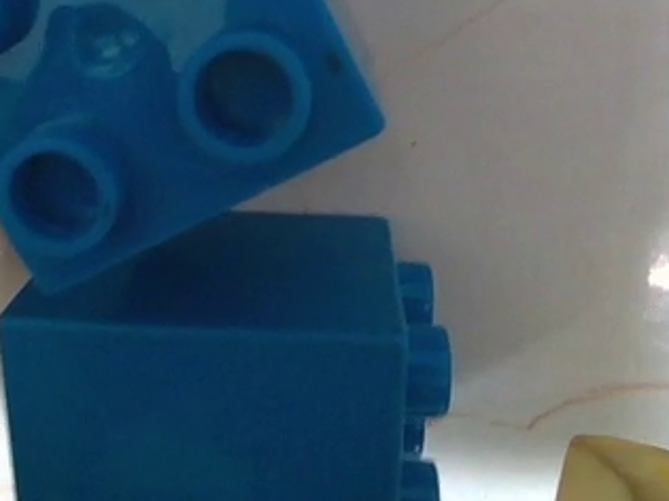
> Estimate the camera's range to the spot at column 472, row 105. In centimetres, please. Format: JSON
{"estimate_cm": 9.9}
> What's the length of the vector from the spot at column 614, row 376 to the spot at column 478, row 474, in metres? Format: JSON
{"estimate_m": 0.022}
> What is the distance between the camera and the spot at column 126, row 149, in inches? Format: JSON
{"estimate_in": 2.5}
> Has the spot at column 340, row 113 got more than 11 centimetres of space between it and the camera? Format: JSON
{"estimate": false}
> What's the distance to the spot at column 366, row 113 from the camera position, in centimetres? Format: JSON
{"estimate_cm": 6.3}
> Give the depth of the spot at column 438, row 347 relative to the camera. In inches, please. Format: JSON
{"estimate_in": 3.2}
